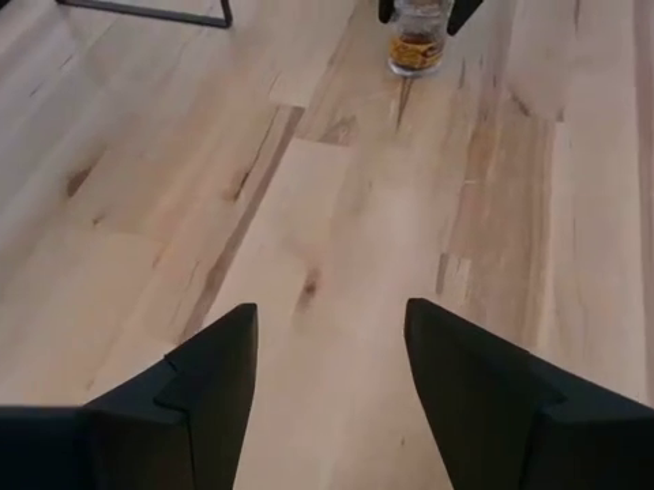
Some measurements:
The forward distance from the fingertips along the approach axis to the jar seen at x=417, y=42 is 25.6 centimeters.
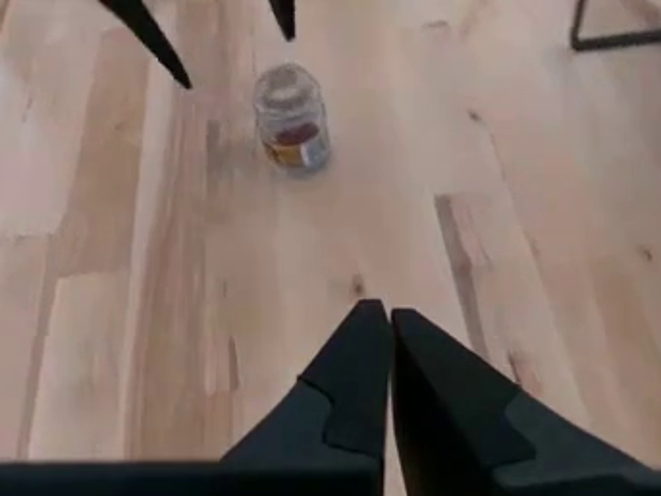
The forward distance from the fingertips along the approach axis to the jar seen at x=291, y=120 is 25.1 centimeters.
